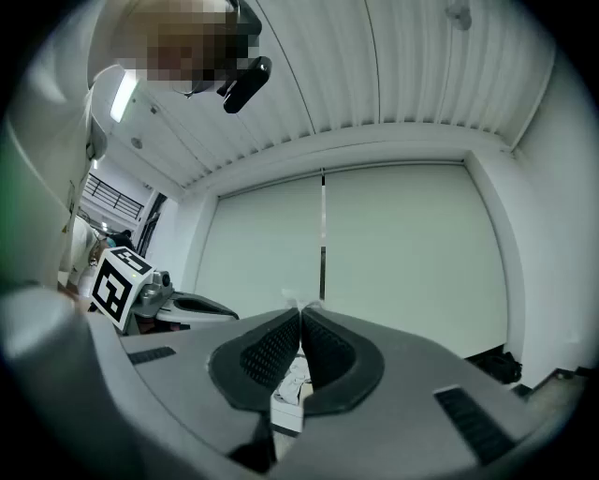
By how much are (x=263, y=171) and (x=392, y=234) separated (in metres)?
1.660

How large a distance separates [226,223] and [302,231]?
3.931 feet

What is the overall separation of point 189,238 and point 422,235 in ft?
9.417

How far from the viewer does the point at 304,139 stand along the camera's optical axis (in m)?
1.527

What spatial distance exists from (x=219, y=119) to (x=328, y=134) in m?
1.340

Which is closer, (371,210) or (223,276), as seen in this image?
(371,210)

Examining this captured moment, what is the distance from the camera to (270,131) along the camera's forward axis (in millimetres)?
1486

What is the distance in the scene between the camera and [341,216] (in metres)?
1.354

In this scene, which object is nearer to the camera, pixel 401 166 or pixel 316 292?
pixel 316 292

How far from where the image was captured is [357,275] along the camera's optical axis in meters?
1.112

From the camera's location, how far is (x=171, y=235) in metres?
2.127

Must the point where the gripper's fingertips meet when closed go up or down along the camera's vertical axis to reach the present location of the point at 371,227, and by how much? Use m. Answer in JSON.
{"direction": "up", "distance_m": 0.149}

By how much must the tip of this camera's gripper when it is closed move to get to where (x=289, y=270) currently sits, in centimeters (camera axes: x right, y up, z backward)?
(-9.8, -26.0, -122.4)

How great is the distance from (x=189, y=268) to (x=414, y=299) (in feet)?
8.538

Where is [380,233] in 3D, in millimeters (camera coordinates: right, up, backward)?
(712, 35, -1162)

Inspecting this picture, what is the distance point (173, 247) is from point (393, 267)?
10.156ft

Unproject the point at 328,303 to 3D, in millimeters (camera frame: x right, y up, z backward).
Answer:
(229, -547, -1108)

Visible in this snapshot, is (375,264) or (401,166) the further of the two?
(401,166)

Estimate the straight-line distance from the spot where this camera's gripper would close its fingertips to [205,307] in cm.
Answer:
17.2

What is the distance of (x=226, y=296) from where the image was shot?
1.476 meters

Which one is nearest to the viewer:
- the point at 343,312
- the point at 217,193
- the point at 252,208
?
the point at 343,312

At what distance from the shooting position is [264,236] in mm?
1577

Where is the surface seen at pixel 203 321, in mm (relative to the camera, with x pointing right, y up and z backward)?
(-118, -101, -137)

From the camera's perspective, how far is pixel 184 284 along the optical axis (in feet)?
5.231

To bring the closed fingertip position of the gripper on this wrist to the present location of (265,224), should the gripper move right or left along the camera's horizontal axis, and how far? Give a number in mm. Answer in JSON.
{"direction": "left", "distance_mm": 410}

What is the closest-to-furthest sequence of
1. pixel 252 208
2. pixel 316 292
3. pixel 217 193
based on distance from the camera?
pixel 316 292, pixel 252 208, pixel 217 193

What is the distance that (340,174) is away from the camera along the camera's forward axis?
153.7 cm
